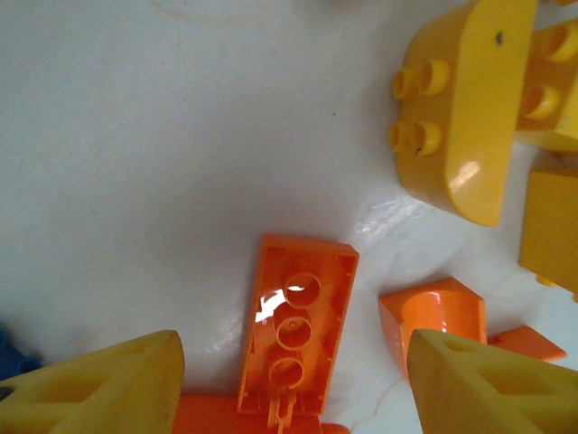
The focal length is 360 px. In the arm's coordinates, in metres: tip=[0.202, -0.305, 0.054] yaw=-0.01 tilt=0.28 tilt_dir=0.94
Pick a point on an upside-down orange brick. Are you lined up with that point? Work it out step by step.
Upside-down orange brick: pixel (296, 334)
Going straight down, the gripper lands at: (282, 304)
Offset right in the picture ≈ 0.004 m
Offset up in the picture ≈ -0.013 m
Picture right, in the arm's axes = (cos(yaw), sin(yaw)) = (cos(-0.01), sin(-0.01)) = (1.000, -0.010)
Picture up, in the arm's axes = (-sin(yaw), cos(yaw)) = (0.010, 1.000)
Move = offset right * picture right + offset up * picture up = 0.004 * (1.000, -0.010) + (-0.013) * (0.010, 1.000) = (0.004, -0.013) m
Goal = tip + move = (0.202, -0.305) + (0.004, -0.013) = (0.206, -0.318) m
Length of the move = sqrt(0.004^2 + (-0.013)^2) = 0.014 m
Lined up (within 0.02 m)? 0.014 < 0.02, so yes
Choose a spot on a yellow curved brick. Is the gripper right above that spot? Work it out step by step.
Yellow curved brick: pixel (456, 108)
Going straight down, the gripper lands at: (282, 304)
Offset right in the picture ≈ 0.042 m
Offset up in the picture ≈ 0.060 m
Picture right, in the arm's axes = (cos(yaw), sin(yaw)) = (cos(-0.01), sin(-0.01)) = (1.000, -0.010)
Picture up, in the arm's axes = (-sin(yaw), cos(yaw)) = (0.010, 1.000)
Move = offset right * picture right + offset up * picture up = 0.042 * (1.000, -0.010) + 0.060 * (0.010, 1.000) = (0.043, 0.060) m
Goal = tip + move = (0.202, -0.305) + (0.043, 0.060) = (0.245, -0.245) m
Length of the move = sqrt(0.043^2 + 0.060^2) = 0.074 m
Lined up (within 0.02 m)? 0.074 >= 0.02, so no
